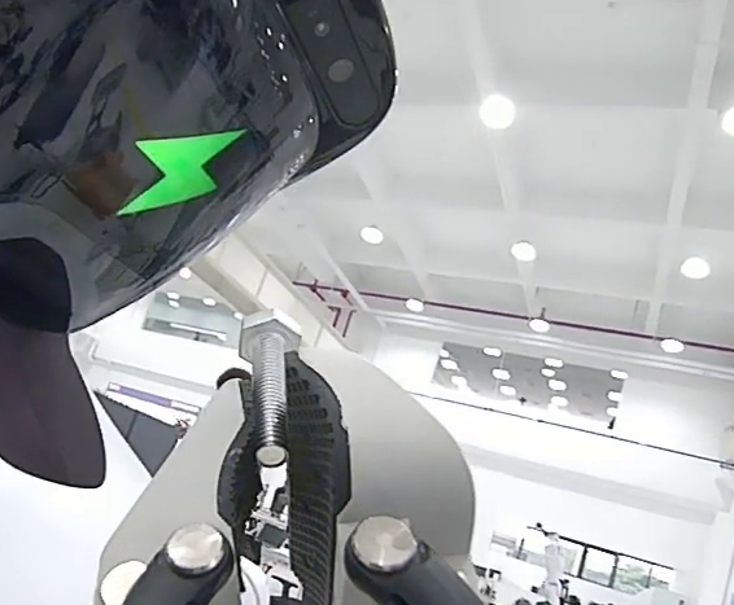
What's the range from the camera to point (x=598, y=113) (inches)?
192.3 in or so.

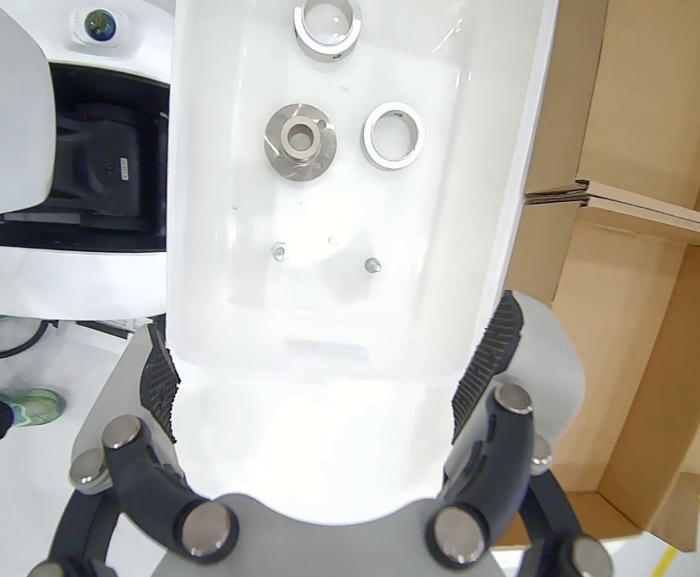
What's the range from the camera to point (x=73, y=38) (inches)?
18.0 in or so.

